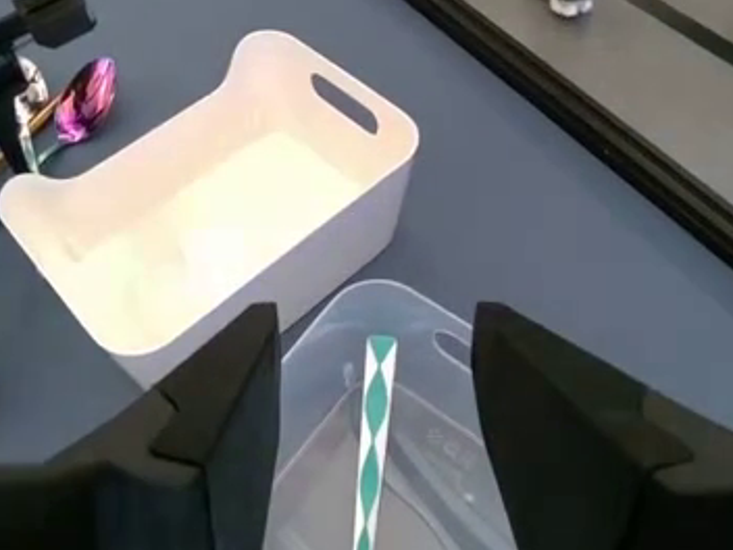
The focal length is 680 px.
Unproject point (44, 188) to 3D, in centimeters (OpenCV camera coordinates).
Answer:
(-17.2, -4.6, 34.3)

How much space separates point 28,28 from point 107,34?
0.221 m

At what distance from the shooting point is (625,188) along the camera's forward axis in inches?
17.35

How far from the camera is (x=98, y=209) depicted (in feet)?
1.246

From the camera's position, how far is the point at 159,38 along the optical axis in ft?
1.728

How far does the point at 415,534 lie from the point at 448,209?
197 mm

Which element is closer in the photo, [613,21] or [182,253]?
[182,253]

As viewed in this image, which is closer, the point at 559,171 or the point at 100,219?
the point at 100,219

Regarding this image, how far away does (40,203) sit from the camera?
0.344 m

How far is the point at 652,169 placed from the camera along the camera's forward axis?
0.430 meters

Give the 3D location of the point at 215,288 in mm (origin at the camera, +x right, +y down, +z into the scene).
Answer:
(-90, 8, 393)

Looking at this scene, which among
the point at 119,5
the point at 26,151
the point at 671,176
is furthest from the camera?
the point at 119,5

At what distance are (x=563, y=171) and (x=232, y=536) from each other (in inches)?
16.29

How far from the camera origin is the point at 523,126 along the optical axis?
18.58 inches

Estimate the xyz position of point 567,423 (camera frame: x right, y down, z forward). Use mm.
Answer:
(22, 16, 78)

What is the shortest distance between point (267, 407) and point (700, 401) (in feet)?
1.090

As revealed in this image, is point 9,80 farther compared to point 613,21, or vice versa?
point 613,21

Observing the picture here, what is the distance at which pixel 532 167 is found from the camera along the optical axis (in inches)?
17.71

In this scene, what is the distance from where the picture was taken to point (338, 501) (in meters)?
0.329

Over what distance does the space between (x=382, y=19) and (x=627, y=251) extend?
270 millimetres

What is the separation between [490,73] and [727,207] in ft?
0.609

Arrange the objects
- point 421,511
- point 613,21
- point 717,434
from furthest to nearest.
1. point 613,21
2. point 421,511
3. point 717,434

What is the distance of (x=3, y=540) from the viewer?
3.4 cm
